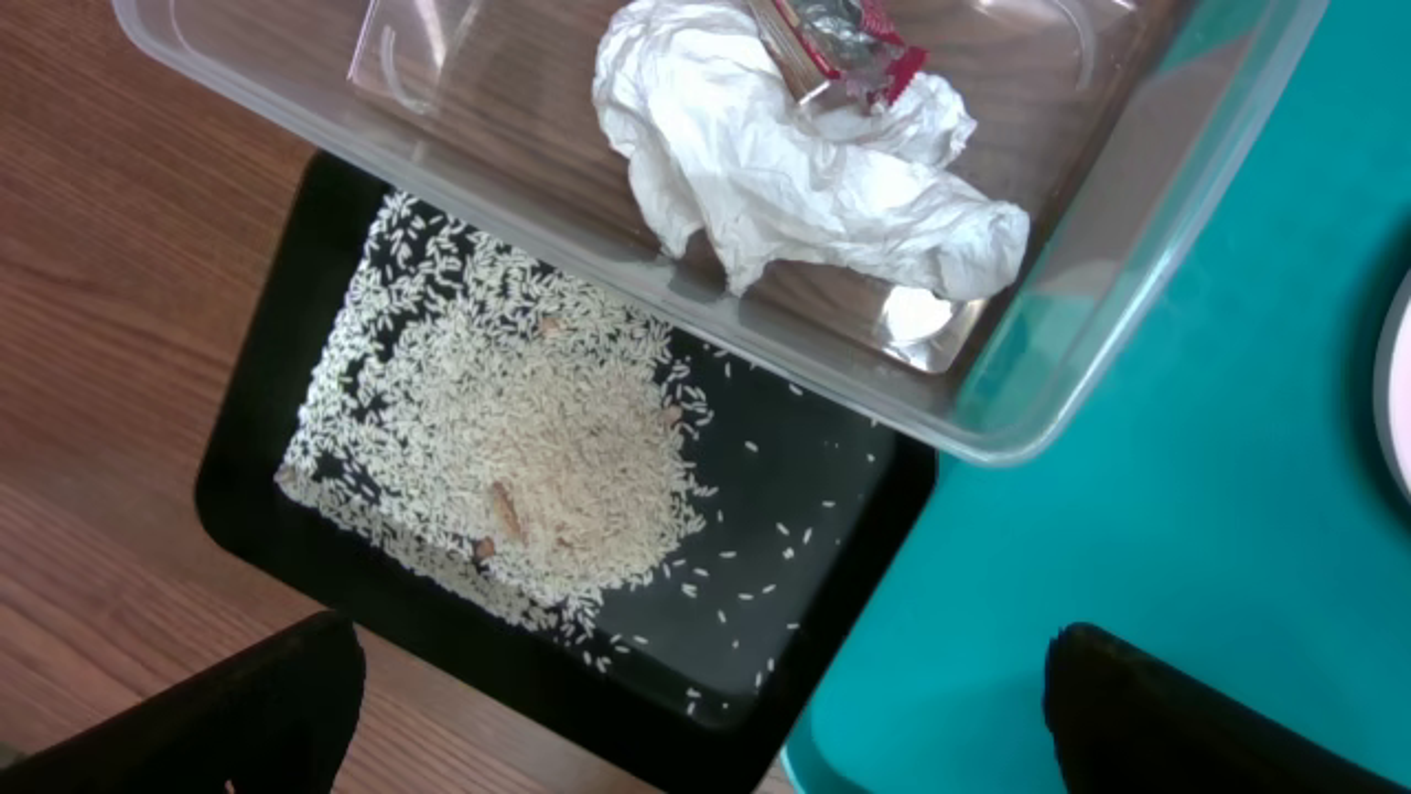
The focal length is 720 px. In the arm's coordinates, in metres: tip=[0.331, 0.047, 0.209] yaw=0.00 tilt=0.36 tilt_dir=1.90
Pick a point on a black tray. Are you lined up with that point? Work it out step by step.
Black tray: pixel (708, 750)
Where the gripper would land: (768, 419)
Error right in the picture ≈ -0.024 m
Error up in the picture ≈ -0.151 m
Picture right, in the arm's axes = (cos(yaw), sin(yaw)) = (cos(0.00), sin(0.00)) = (1.000, 0.000)
Picture up, in the arm's axes = (-sin(yaw), cos(yaw)) = (0.000, 1.000)
Move = error right × picture right + error up × picture up = -0.024 × (1.000, 0.000) + (-0.151) × (0.000, 1.000) = (-0.024, -0.151) m
Goal = tip + move = (0.331, 0.047) + (-0.024, -0.151) = (0.307, -0.104) m
Distance to move = √((-0.024)² + (-0.151)²) = 0.153 m
Lined up (within 0.02 m)? 0.153 ≥ 0.02, so no
